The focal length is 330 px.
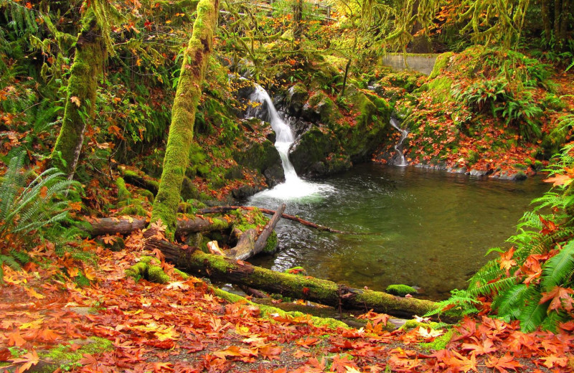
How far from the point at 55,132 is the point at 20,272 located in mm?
3201

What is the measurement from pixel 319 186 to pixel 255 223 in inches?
237

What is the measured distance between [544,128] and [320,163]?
34.4 ft

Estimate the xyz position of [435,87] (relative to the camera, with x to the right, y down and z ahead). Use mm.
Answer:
(8413, -5615, 18594)

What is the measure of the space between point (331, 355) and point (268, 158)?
1055cm

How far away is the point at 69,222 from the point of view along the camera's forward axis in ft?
13.9

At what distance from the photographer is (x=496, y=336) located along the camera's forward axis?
2203 mm

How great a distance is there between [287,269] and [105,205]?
10.7 feet

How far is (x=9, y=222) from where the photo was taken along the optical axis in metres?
3.00

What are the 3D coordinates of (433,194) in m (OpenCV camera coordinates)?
(5.15, 0.26, 11.55)

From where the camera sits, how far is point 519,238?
284 cm

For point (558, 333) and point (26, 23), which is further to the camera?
point (26, 23)

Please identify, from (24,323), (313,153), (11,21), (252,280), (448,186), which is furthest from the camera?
(313,153)

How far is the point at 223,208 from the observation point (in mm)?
7219

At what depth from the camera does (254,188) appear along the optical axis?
37.0 feet

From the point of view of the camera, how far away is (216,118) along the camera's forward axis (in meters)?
11.0

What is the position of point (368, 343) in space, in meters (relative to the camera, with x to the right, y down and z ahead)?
(0.59, 1.13, 2.37)

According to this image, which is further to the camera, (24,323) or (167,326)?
(167,326)

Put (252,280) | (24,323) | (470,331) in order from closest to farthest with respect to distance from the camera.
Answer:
(24,323) → (470,331) → (252,280)

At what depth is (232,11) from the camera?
7625mm

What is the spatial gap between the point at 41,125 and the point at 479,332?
20.0 ft

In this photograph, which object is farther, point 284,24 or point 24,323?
point 284,24

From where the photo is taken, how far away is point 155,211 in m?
4.82
